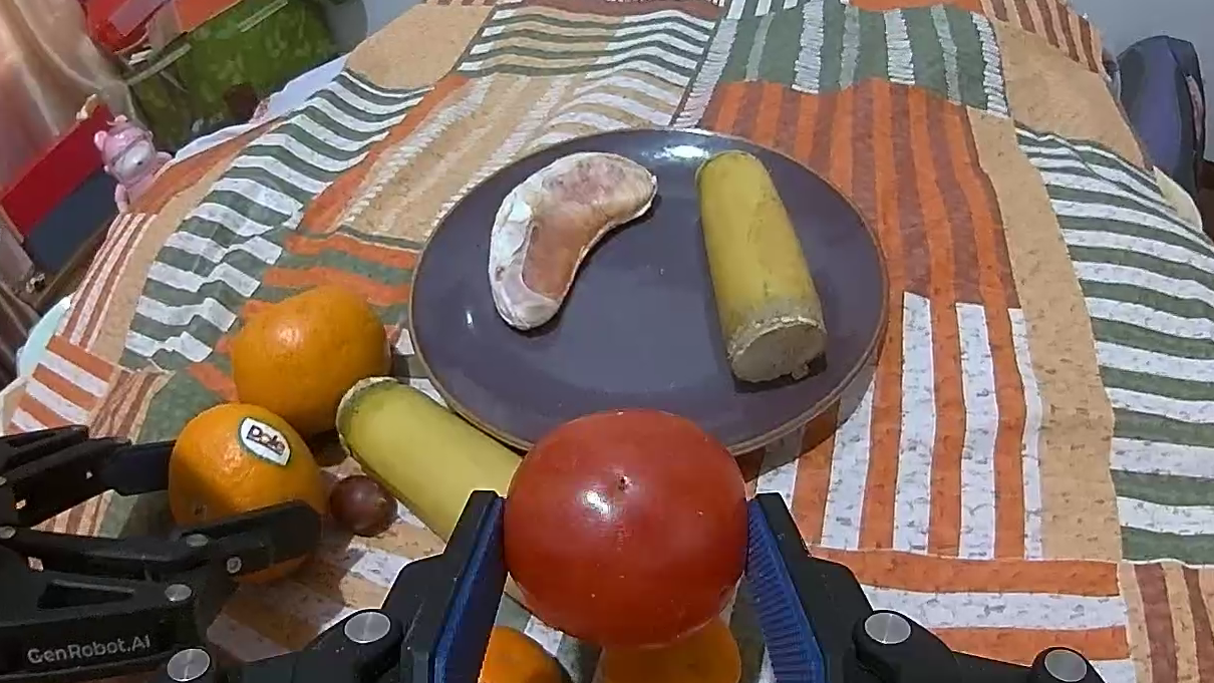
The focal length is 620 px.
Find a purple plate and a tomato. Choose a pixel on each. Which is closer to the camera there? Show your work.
Purple plate: at (636, 335), depth ~ 24.3 cm
Tomato: at (625, 507), depth ~ 10.2 cm
Comparison: 10.2 < 24.3
Answer: tomato
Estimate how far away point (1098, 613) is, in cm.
14.4
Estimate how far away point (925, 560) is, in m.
0.175
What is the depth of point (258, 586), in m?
0.189
